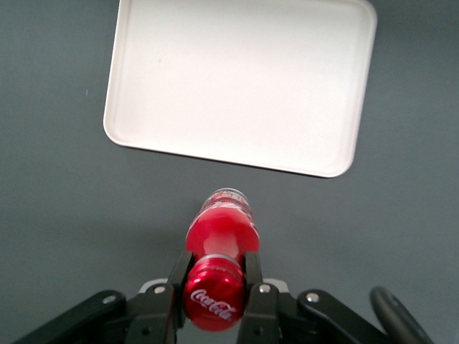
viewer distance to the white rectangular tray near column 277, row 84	0.41 m
